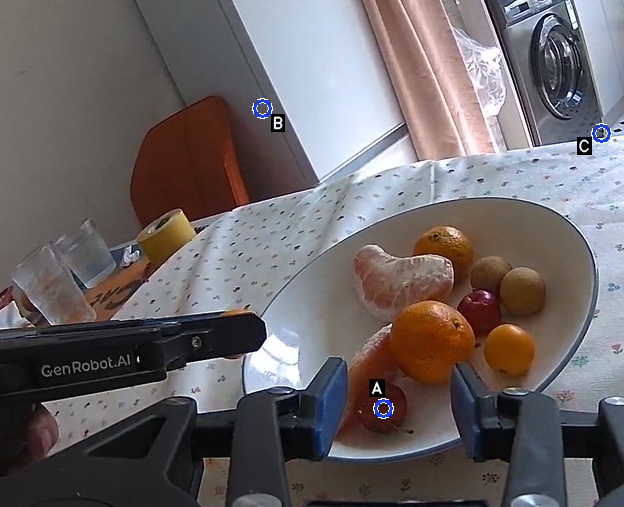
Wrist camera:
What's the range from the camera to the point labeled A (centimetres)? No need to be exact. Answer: 22 cm
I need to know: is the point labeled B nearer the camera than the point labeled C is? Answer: Yes
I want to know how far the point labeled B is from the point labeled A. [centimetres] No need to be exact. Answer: 100 cm
